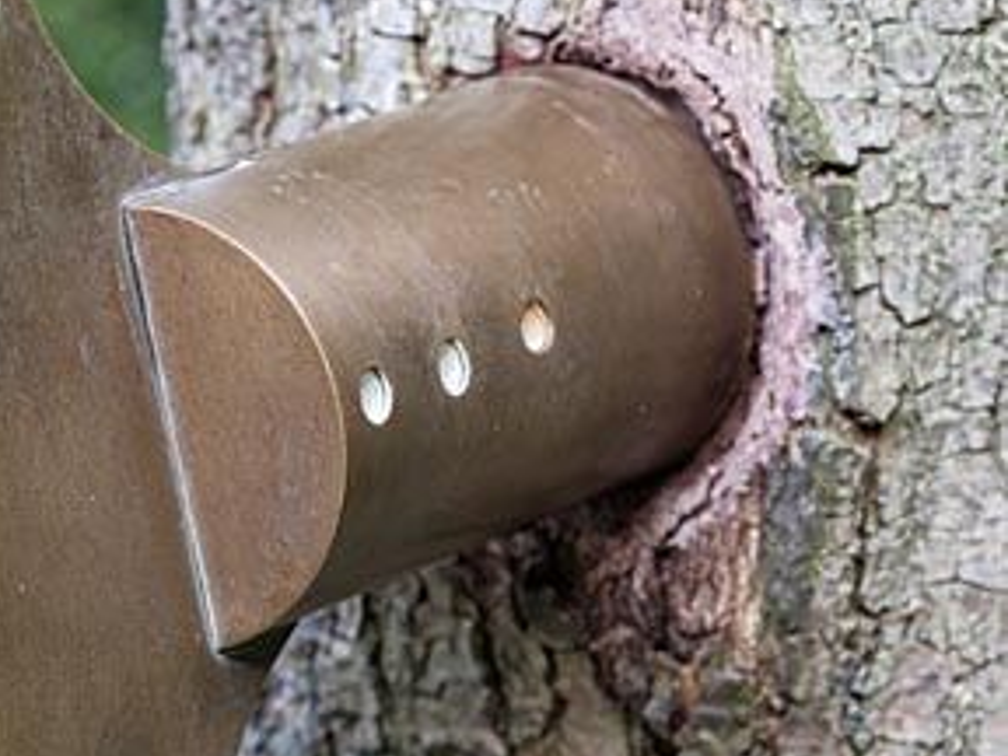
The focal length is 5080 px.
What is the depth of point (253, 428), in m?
1.094
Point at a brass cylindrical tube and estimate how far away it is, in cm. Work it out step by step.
Location: (435, 330)
Endpoints: (176, 456), (722, 190)
Apparent span = sqrt((722 - 176)**2 + (456 - 190)**2) = 607 px
Actual span ~ 13.3 cm
Depth = focal length * actual span / apparent span = 5080 * 13.3 / 607 = 111.3 cm
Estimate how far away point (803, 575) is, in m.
1.220
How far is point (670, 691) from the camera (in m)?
1.238
